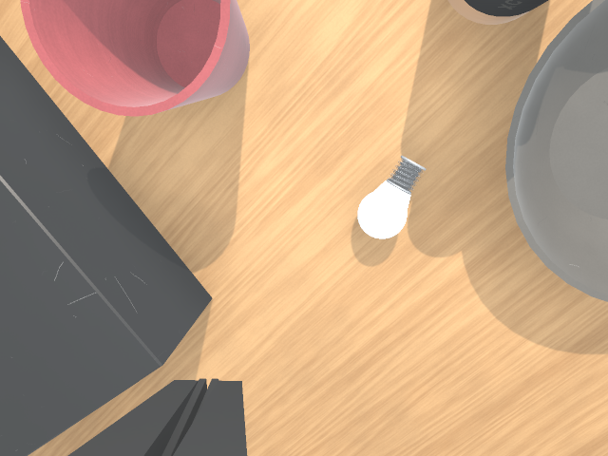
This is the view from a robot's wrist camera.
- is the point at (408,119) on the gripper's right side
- Yes
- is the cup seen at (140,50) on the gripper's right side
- No
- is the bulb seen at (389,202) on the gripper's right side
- Yes
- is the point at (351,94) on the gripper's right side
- Yes
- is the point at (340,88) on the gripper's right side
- Yes
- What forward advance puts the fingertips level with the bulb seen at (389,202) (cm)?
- Estimated 11.8 cm.
